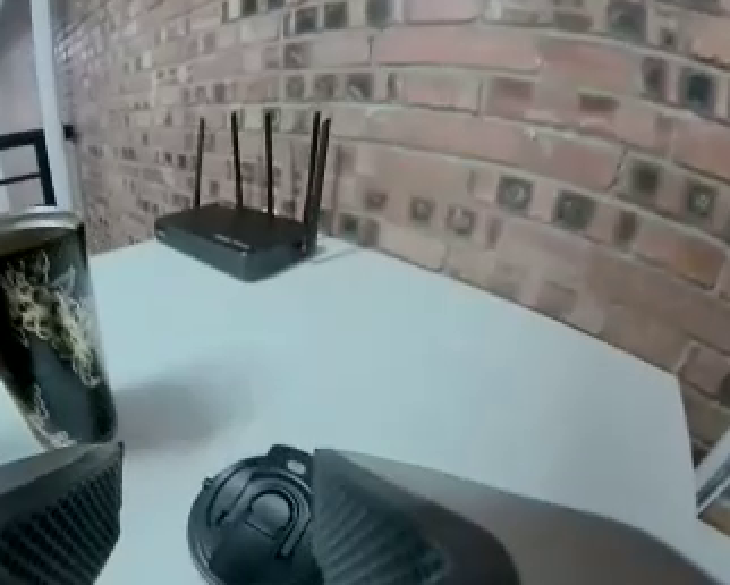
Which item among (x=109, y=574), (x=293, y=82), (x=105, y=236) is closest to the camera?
(x=109, y=574)

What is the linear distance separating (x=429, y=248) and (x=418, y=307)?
133mm

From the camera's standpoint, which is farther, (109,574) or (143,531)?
(143,531)

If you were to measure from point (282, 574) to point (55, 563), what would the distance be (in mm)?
139

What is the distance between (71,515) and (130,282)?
430 mm

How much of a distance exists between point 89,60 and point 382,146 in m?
1.276

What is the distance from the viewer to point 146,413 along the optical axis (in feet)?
0.746

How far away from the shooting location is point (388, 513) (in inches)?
2.89

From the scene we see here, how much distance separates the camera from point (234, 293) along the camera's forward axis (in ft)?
1.364

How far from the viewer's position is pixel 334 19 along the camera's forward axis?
487 mm

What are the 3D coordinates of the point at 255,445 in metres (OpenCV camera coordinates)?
(-0.075, 0.117, 0.236)

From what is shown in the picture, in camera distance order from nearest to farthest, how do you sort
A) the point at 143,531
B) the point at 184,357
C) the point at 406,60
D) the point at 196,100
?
the point at 143,531, the point at 184,357, the point at 406,60, the point at 196,100

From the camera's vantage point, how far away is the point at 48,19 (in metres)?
0.726

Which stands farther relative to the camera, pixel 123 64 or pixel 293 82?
pixel 123 64

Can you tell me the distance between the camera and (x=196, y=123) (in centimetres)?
72.2

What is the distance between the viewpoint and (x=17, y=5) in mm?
1038

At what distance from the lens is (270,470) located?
6.91 inches

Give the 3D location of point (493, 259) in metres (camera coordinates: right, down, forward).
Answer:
(0.187, -0.046, 0.521)

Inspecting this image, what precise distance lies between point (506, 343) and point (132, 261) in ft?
1.755

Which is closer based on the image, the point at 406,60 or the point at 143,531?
the point at 143,531

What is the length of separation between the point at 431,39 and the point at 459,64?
0.054 meters

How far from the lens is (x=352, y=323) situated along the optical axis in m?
0.410

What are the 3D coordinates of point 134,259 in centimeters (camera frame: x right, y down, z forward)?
(-35.2, -5.3, 44.5)
